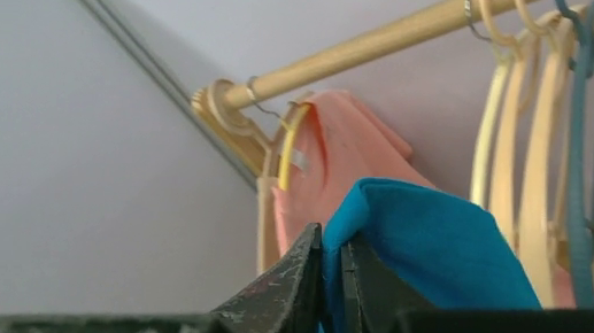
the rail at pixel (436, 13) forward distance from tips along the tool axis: 27.4 cm
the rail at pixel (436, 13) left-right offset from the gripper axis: 8.5 cm right
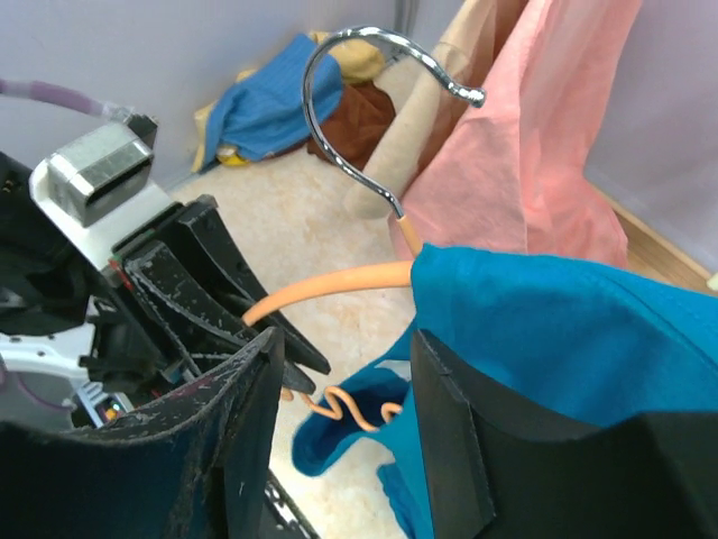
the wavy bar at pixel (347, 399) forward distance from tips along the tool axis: 2.8 cm
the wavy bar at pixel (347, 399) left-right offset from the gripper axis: 0.3 cm left
